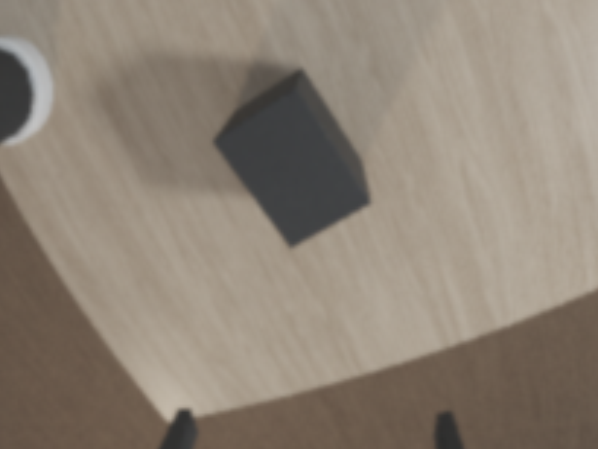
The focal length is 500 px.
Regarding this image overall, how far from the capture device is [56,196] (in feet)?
1.326

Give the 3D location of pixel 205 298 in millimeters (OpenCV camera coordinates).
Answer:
(-84, 68, 442)

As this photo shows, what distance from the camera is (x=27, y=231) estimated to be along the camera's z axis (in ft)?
4.408

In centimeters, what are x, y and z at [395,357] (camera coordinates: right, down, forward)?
(9.2, 12.9, 46.3)

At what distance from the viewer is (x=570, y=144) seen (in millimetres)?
361

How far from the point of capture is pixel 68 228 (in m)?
0.418

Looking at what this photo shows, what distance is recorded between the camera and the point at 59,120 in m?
0.373

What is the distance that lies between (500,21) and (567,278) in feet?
0.806

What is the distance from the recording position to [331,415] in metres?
1.601

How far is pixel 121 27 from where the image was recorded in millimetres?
338

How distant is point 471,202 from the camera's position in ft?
1.273
